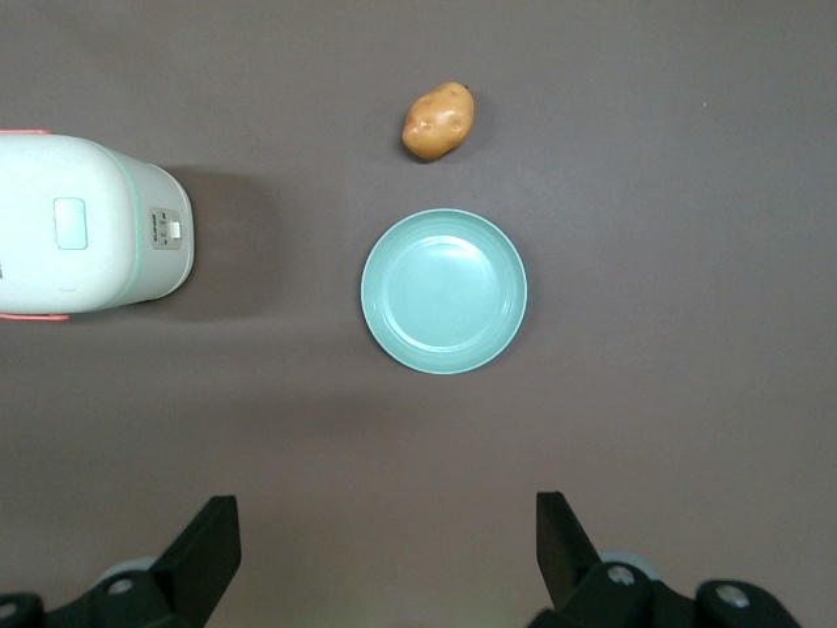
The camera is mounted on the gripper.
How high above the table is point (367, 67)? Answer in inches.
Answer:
0.0
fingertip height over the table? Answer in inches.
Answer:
18.9
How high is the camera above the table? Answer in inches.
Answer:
24.7
